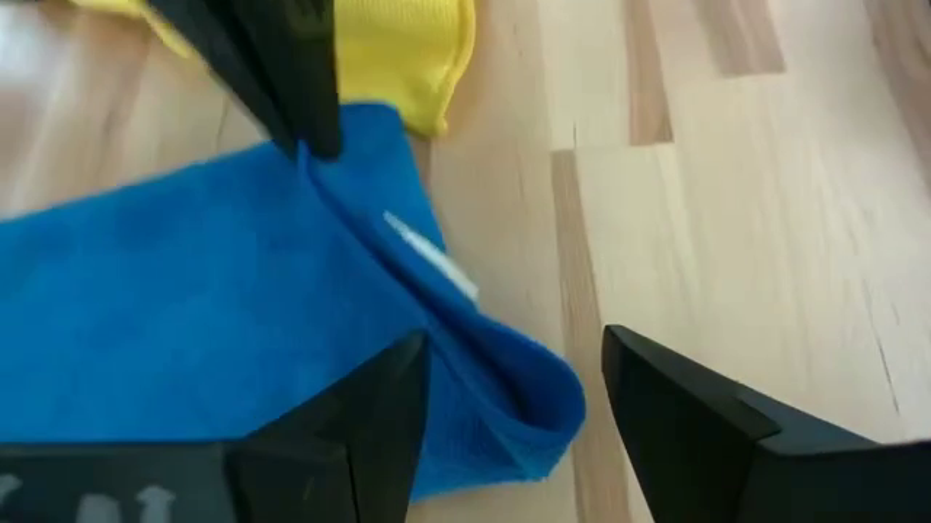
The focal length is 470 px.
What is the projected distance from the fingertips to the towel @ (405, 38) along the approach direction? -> It's 10.2 cm.
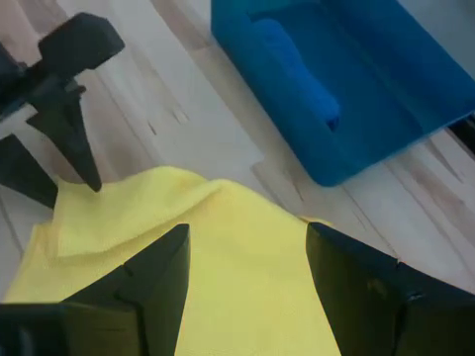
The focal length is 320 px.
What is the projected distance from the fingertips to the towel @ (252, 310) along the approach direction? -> It's 10.5 cm.
